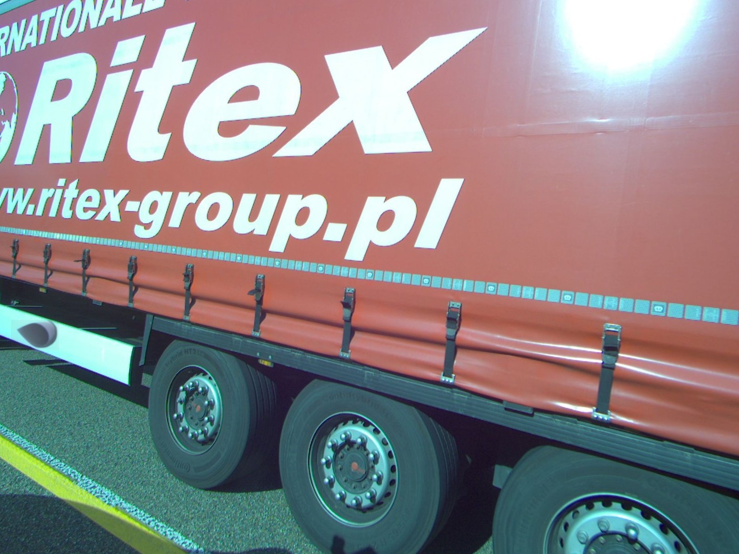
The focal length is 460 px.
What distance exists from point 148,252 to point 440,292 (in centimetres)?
228

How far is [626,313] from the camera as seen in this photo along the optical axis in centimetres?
179

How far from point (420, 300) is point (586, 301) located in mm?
882

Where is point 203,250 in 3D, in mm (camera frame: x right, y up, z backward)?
(-1084, 162, -2978)

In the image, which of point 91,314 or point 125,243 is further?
point 91,314

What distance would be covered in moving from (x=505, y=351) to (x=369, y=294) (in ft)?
2.85

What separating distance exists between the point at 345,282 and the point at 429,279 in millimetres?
679

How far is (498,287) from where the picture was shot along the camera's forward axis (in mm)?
2056

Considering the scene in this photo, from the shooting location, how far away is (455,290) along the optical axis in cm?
216

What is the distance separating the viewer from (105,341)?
7927 mm

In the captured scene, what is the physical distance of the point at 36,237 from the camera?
4.25 metres

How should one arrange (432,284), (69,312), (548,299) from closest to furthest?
1. (548,299)
2. (432,284)
3. (69,312)

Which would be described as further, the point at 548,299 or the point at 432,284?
the point at 432,284

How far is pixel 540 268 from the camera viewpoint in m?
2.42

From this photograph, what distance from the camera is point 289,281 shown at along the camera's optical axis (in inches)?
124

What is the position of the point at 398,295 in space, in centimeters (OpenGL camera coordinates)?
(18, -11, -274)

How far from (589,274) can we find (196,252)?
2537mm

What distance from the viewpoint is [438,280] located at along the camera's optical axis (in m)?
2.17

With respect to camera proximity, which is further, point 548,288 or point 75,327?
point 75,327

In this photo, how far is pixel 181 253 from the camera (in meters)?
3.14

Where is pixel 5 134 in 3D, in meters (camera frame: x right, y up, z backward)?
(-3.71, 1.40, -4.66)

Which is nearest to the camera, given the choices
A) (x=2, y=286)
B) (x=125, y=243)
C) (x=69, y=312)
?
(x=125, y=243)

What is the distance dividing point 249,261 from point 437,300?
114 centimetres
